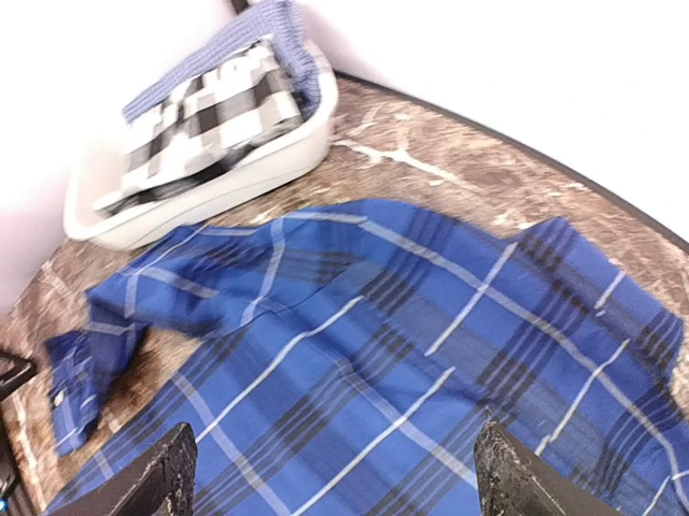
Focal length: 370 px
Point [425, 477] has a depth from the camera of 24 cm.
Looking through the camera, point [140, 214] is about 34 cm away.
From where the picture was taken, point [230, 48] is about 42 cm away.
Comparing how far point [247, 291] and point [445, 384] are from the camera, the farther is point [247, 291].
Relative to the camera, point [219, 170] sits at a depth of 32 cm.
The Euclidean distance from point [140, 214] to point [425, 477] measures 35 cm.
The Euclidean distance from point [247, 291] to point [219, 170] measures 11 cm.
